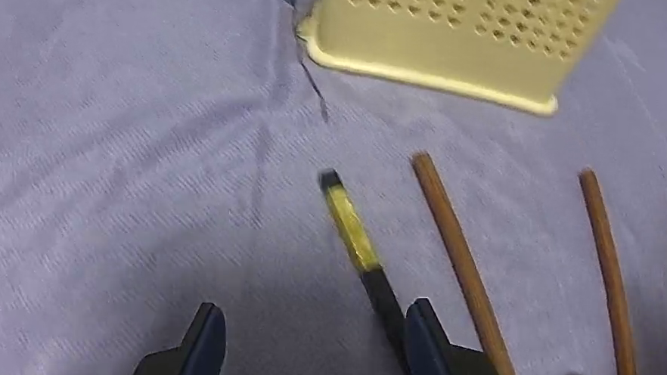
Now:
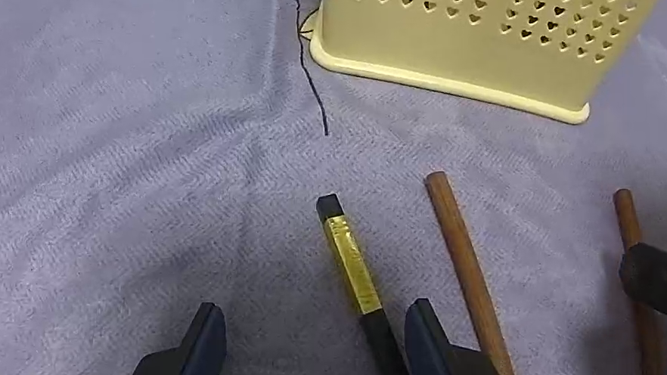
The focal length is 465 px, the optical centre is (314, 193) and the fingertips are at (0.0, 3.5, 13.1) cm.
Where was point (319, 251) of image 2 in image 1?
[321, 216]
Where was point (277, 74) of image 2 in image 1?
[279, 69]
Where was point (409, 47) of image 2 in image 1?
[396, 46]
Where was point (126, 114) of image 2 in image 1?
[143, 102]
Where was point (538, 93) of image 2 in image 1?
[510, 87]
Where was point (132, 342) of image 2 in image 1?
[158, 303]
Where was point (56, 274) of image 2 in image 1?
[85, 240]
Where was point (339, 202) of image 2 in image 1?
[339, 177]
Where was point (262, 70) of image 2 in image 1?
[266, 65]
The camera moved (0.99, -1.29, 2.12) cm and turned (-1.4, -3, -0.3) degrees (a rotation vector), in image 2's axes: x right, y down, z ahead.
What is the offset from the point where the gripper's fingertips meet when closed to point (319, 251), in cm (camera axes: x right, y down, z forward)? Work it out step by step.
In image 1: (321, 216)
Lens distortion: small
With the camera's turn undone = (321, 216) rotated by (1.4, 3, 0.3) degrees = (345, 205)
Disparity in y = 205 - 251 = -46 px
Pixels from centre = 205 - 193 = 12 px
Depth = (focal length * move down - pixels from centre * move ahead) / disparity = (465 * (-1.29) - 12 * 2.12) / (-46) = (-599.85 - 25.44) / (-46) = -625.29 / (-46) = 13.6 cm
Right of the camera = (x - centre x) * depth / focal length = (319 - 314) * 13.6 / 465 = 0.1 cm
Down from the camera = (y - centre y) * depth / focal length = (251 - 193) * 13.6 / 465 = 1.7 cm
Offset = (right, down, depth) - fingertips = (0.1, 1.7, 13.6) - (0.0, 3.5, 13.1) = (0.1, -1.8, 0.5) cm
Between the fingers? maybe
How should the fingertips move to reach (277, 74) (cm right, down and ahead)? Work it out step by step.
In image 1: (279, 69)
Lens distortion: small
With the camera's turn undone = (279, 69) rotated by (1.4, 3, 0.3) degrees = (304, 57)
Disparity in x = 304 - 277 = 27 px
Pixels from centre = 304 - 314 = -10 px
Depth = (focal length * move right - pixels from centre * move ahead) / disparity = (465 * 0.99 - (-10) * 2.12) / 27 = (460.35 - (-21.2)) / 27 = 481.55 / 27 = 17.8 cm
Right of the camera: about -1.5 cm
Down from the camera: about -4.7 cm
Offset = (right, down, depth) - fingertips = (-1.5, -4.7, 17.8) - (0.0, 3.5, 13.1) = (-1.5, -8.2, 4.7) cm
Between the fingers? no
